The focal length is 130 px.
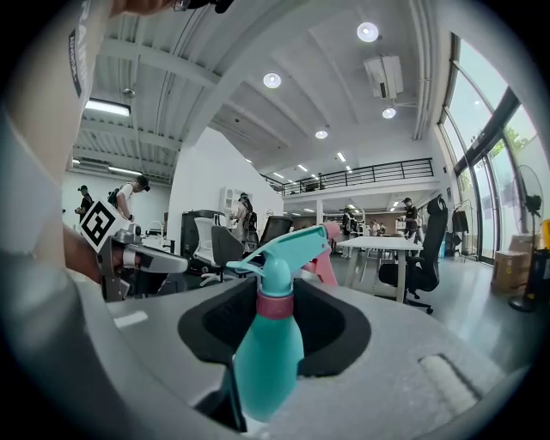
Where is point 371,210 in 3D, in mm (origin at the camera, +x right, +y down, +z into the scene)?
(5574, -351, 6567)

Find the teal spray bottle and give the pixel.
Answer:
(268, 344)

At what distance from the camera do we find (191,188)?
224.6cm

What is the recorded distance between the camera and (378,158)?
15.399 ft

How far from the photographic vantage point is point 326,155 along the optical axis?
20.322 ft

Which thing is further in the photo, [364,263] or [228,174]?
[228,174]

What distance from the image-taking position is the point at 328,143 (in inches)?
234.72

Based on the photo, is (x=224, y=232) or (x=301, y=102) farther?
(x=301, y=102)

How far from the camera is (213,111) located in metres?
1.367

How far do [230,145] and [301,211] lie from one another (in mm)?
5670

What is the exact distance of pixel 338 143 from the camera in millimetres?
5663

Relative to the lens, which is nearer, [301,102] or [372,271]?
[372,271]

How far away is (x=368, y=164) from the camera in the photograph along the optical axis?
16.721 ft

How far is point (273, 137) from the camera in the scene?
6523mm

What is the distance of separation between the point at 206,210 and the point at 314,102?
228.87 inches

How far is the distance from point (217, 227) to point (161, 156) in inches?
141.84

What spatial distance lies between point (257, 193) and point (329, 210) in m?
5.265

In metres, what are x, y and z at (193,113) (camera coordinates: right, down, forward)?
(-1.317, -1.664, 1.567)
